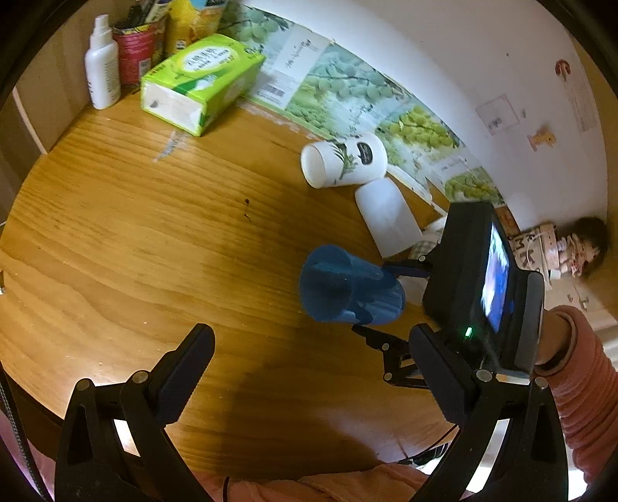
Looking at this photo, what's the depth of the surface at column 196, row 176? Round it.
about 21 cm

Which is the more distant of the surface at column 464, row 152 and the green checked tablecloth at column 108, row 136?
This image doesn't seem to have a green checked tablecloth in it.

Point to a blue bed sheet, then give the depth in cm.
I can't find the blue bed sheet in this picture.

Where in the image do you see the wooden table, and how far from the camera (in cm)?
column 135, row 232, 17 cm

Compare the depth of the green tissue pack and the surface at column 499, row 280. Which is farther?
the green tissue pack

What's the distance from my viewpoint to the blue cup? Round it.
about 20 cm

